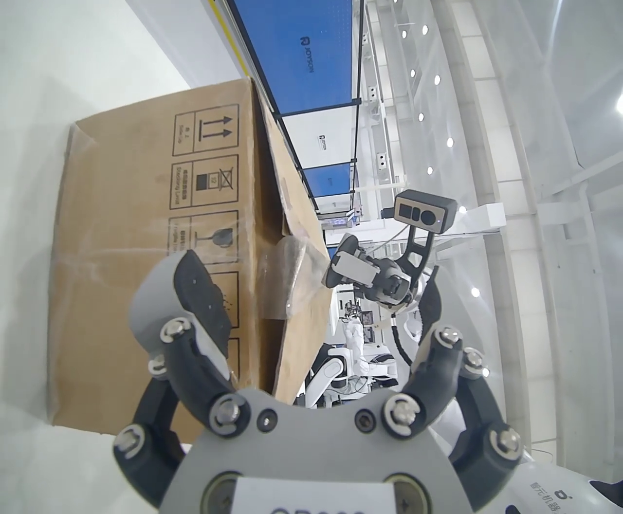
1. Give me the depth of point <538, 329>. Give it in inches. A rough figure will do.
Roughly 169 inches.
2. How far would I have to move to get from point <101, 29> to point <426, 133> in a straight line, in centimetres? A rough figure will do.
Roughly 706 centimetres.
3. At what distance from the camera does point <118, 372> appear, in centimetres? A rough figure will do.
Roughly 13 centimetres.
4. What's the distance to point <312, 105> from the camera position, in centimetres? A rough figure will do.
Roughly 273 centimetres.
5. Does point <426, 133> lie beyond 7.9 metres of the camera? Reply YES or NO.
NO.
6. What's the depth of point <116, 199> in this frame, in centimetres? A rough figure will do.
Roughly 14 centimetres.
